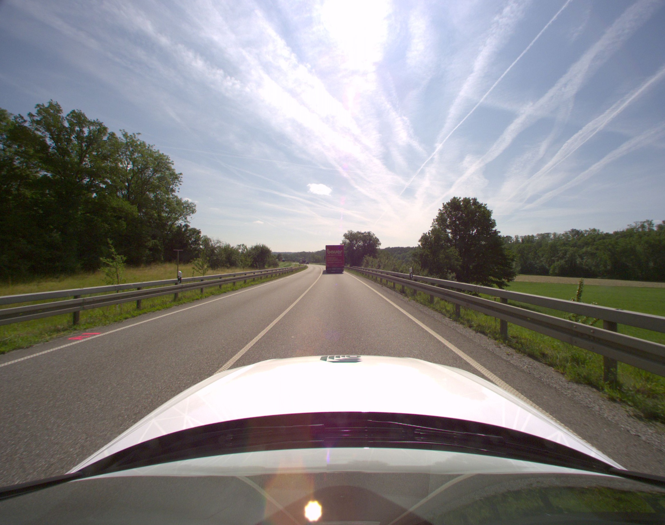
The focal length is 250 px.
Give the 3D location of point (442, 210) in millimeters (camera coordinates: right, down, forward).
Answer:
(23527, -11208, 55476)

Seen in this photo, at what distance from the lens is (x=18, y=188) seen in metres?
28.5

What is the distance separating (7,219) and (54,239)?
160 inches

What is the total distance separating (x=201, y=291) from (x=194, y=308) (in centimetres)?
404

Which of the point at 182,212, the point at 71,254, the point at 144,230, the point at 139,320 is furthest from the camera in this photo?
the point at 182,212

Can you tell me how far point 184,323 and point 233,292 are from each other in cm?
694

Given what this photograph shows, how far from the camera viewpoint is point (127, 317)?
7205 mm

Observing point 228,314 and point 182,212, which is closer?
point 228,314

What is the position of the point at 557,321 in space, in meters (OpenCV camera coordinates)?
(3.16, 0.87, 3.58)

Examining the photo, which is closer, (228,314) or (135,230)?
(228,314)

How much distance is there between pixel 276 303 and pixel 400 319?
4.62 m

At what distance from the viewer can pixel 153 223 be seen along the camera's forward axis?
164 feet

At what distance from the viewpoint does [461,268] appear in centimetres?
4709

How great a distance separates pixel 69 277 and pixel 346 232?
46.4 m

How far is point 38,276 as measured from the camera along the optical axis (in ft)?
86.0

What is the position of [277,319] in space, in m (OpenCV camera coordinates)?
(-1.59, 1.53, 6.64)

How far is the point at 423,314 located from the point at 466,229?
165ft

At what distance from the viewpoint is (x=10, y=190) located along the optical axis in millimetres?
27834

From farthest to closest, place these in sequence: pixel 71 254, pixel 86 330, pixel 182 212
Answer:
pixel 182 212 > pixel 71 254 > pixel 86 330

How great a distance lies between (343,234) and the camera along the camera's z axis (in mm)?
61236

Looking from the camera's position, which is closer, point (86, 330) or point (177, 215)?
point (86, 330)

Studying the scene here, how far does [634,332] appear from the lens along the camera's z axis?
32.2 meters

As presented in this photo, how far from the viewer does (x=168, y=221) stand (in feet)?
172
